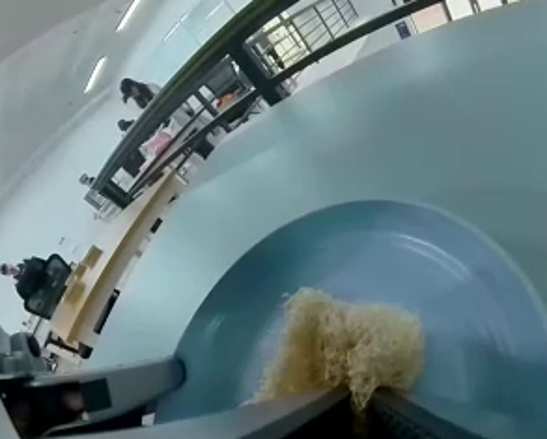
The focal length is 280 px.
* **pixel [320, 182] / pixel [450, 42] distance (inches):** 13.9
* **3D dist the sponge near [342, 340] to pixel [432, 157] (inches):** 7.0
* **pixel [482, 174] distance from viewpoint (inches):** 6.1
